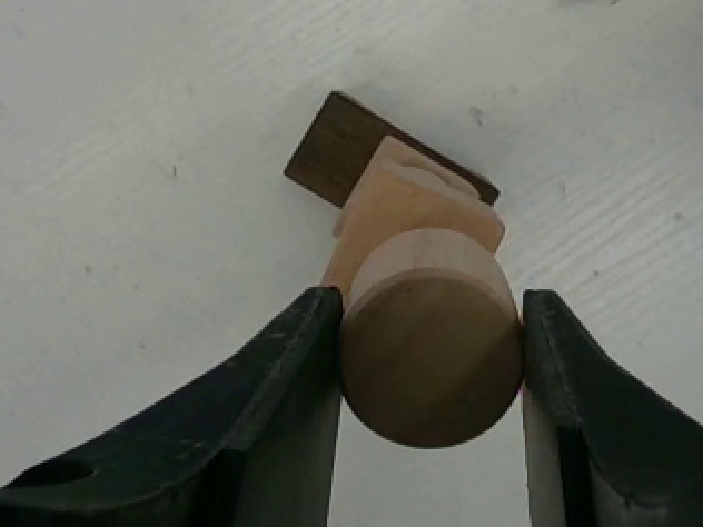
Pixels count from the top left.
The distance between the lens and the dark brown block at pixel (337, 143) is 26.4cm.
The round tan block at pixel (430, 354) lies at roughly 13.6cm from the camera.
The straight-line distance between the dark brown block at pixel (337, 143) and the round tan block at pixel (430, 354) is 13.9cm.
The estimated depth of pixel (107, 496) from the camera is 7.0cm.
